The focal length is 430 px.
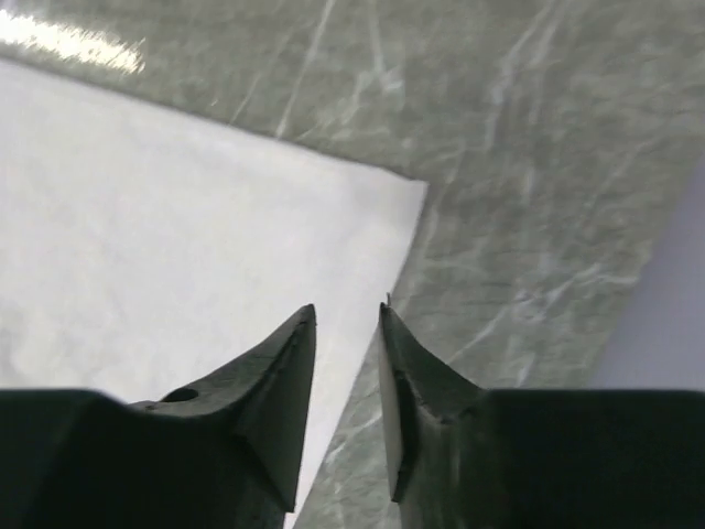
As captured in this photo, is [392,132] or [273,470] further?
[392,132]

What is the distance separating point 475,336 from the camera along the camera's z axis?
11.20 inches

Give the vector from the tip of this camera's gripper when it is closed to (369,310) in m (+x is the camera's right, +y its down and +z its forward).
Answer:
(0.010, 0.010, 0.111)

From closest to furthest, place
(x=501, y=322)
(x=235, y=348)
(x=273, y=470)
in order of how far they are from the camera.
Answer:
(x=273, y=470)
(x=235, y=348)
(x=501, y=322)

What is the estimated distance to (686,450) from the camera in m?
0.031

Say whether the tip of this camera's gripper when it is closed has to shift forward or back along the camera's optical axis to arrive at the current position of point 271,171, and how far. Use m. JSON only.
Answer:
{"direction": "forward", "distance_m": 0.069}

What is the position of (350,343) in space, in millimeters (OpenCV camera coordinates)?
(-6, 50, 266)

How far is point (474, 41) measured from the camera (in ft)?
0.703

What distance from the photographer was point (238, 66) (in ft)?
0.646

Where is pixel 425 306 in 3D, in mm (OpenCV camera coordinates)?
(40, 27, 268)

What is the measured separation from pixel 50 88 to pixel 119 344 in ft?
0.426

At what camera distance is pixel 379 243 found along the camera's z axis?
0.245 meters

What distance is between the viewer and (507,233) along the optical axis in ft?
0.853

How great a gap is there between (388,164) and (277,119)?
61 millimetres

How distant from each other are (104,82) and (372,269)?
0.519 feet

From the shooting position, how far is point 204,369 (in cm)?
25.2

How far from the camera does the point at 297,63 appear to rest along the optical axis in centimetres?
20.1

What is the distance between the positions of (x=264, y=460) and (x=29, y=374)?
0.224m

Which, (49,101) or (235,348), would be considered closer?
(49,101)

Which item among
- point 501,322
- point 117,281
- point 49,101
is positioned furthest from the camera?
point 501,322

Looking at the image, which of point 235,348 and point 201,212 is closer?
point 201,212

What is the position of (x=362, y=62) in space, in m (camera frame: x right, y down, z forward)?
(0.001, -0.096, 0.207)

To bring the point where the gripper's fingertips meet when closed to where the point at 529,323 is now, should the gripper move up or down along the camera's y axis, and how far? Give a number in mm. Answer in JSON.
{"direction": "down", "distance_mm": 22}

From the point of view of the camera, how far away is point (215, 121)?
0.667 ft

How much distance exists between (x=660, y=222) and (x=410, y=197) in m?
0.174

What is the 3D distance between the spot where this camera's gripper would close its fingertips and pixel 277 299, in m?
0.105

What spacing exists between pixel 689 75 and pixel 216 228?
0.278 m
